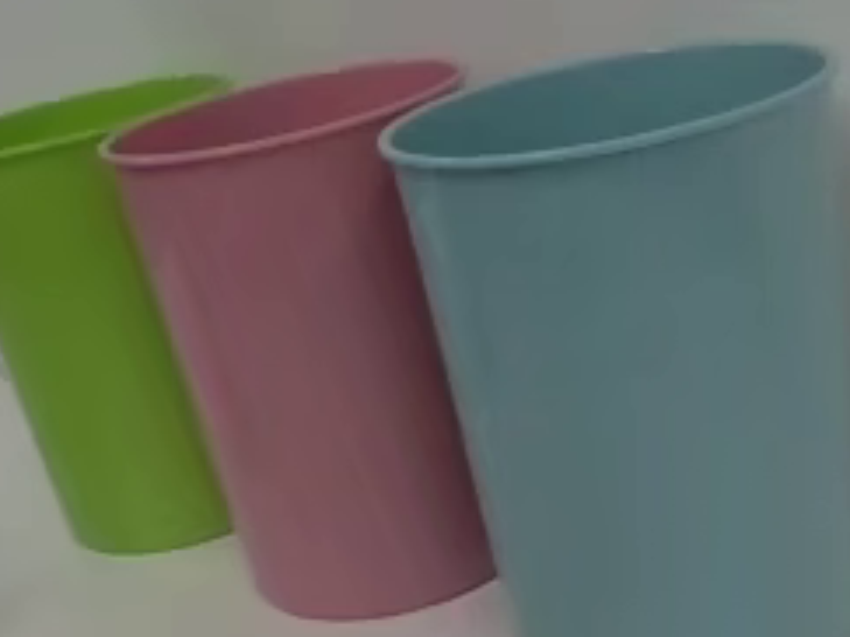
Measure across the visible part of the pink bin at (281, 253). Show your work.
Real span ≈ 26.2 cm
Opposite edges: (276, 81), (383, 613)
Span in the image = sqrt((383 - 276)^2 + (613 - 81)^2) = 543 px
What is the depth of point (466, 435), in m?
0.513
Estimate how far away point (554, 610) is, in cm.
51.8
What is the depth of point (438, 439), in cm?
60.2
